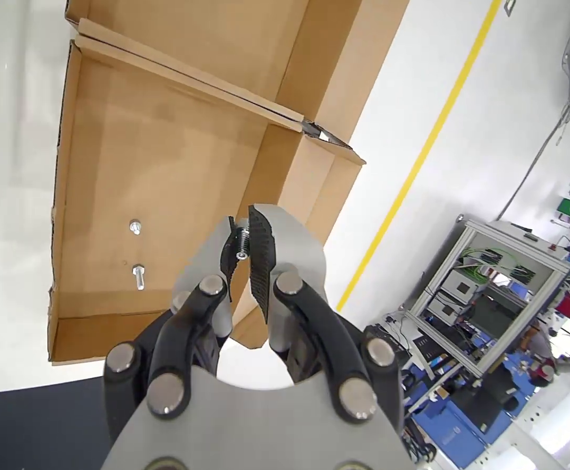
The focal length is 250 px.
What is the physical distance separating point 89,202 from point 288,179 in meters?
0.218

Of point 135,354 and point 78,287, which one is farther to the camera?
point 78,287

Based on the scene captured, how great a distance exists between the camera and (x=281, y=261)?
10.1cm

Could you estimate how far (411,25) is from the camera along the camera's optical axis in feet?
3.954

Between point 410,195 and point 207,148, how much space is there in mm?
1972

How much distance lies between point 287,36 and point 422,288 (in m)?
3.353

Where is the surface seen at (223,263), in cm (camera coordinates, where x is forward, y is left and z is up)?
(10.6, 2.7, -1.2)

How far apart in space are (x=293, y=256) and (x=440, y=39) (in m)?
1.867

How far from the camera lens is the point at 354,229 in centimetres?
181.0

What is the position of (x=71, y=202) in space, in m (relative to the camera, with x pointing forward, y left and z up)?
(0.240, 0.220, 0.033)

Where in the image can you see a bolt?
(241, 243)

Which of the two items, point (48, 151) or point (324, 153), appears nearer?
point (48, 151)

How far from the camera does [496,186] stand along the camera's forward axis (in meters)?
2.779

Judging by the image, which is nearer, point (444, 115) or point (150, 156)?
point (150, 156)

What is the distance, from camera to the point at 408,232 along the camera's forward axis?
2.223 metres

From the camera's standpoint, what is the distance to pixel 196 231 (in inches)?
13.37

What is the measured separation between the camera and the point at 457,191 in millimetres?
2327

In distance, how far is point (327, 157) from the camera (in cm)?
41.6
